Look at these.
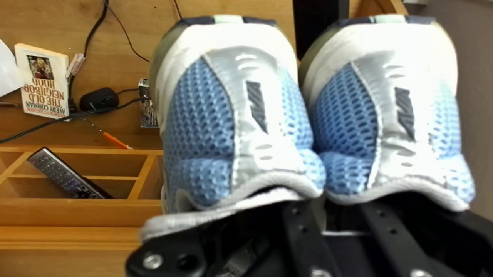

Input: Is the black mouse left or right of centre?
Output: left
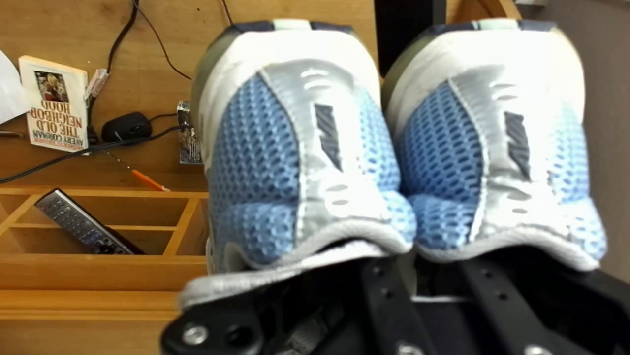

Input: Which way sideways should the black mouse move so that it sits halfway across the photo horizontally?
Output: right
